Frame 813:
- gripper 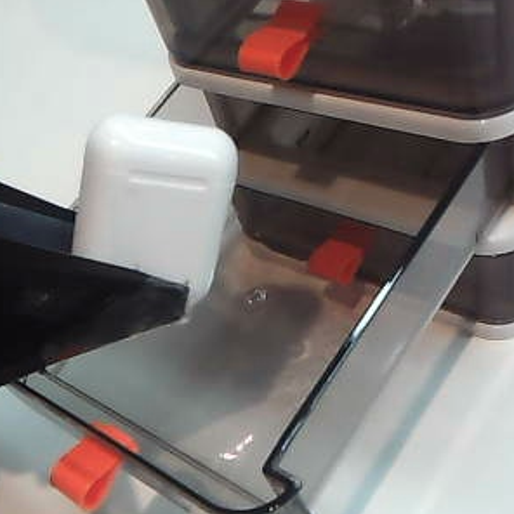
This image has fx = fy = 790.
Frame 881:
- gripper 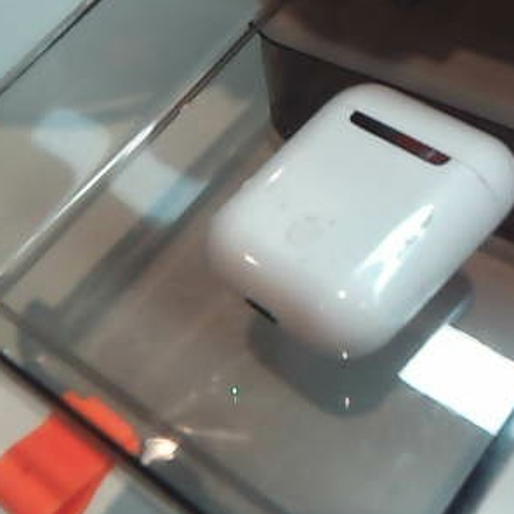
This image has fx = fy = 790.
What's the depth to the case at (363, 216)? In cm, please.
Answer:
14.4 cm
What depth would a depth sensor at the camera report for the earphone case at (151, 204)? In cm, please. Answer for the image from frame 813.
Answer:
21.4 cm
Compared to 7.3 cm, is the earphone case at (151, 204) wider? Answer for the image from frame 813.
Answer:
no
